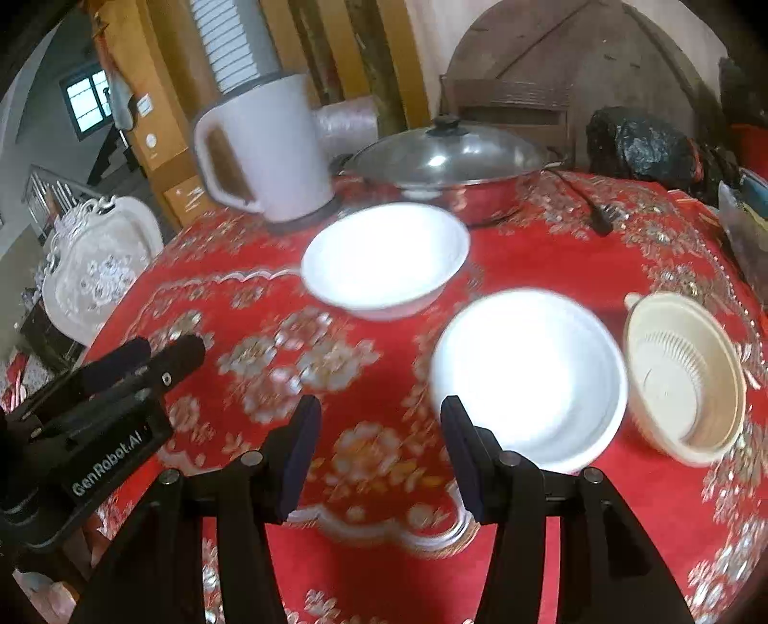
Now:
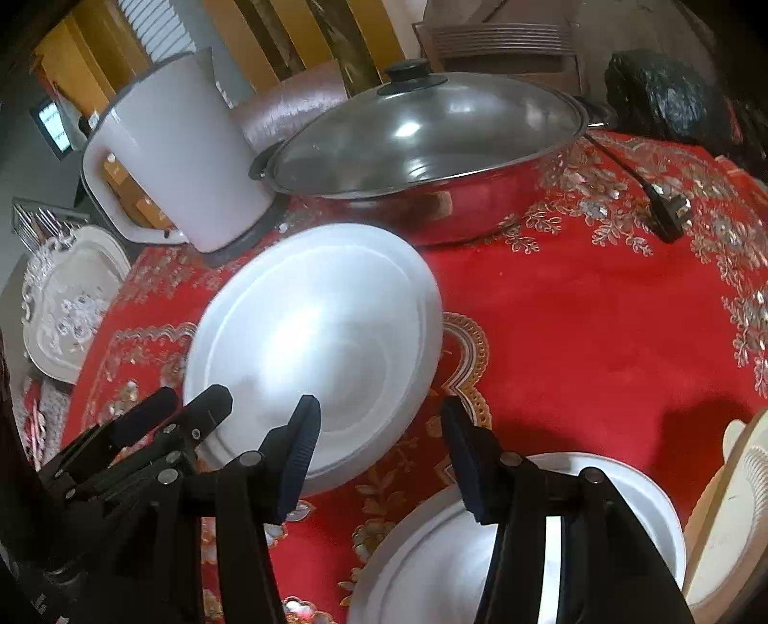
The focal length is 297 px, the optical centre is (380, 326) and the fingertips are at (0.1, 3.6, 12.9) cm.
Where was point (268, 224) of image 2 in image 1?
[329, 211]
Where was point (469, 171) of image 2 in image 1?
[479, 181]
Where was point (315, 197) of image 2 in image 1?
[386, 183]
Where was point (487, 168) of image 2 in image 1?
[487, 180]
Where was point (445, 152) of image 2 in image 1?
[462, 175]
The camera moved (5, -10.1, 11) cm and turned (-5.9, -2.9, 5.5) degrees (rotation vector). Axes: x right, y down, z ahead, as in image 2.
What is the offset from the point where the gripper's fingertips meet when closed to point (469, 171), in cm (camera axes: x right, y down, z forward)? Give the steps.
In image 1: (479, 181)
Lens distortion: too large to triangulate
Estimated depth ≈ 12.0 cm
Right of the camera ≈ 4.1 cm
Down from the camera ≈ -7.2 cm
Offset = (right, down, depth) − fingertips = (4.1, -7.2, 12.0) − (0.1, 3.6, 12.9) = (4.0, -10.8, -0.9) cm
Between the fingers? no
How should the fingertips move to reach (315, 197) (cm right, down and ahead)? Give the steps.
In image 1: (386, 183)
Lens distortion: too large to triangulate
Estimated depth ≈ 15.5 cm
Right of the camera ≈ -3.7 cm
Down from the camera ≈ -7.4 cm
Offset = (right, down, depth) − fingertips = (-3.7, -7.4, 15.5) − (0.1, 3.6, 12.9) = (-3.8, -11.0, 2.6) cm
Between the fingers? no
